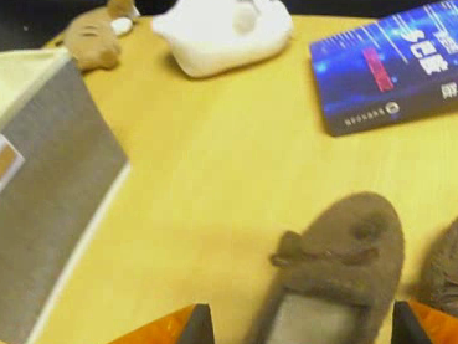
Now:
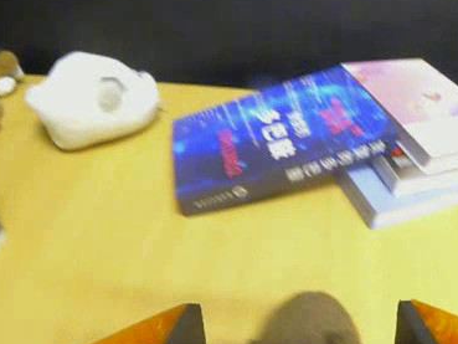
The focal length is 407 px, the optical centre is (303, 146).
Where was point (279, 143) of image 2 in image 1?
[430, 59]
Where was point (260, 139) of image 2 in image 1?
[408, 56]
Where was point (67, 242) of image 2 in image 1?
[201, 167]
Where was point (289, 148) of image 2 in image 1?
[441, 63]
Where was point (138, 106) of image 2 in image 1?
[272, 30]
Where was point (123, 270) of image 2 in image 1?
[266, 192]
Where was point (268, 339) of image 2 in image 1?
[441, 255]
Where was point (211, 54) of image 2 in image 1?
out of view
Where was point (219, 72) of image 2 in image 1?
[348, 4]
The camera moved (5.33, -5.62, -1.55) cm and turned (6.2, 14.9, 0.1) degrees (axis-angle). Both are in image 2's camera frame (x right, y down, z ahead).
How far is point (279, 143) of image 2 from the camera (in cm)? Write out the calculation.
Match in image 1: (430, 59)
Lens distortion: too large to triangulate
Depth ≈ 47.9 cm
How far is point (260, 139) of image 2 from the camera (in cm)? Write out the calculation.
Match in image 1: (408, 56)
Lens distortion: too large to triangulate
Depth ≈ 49.1 cm
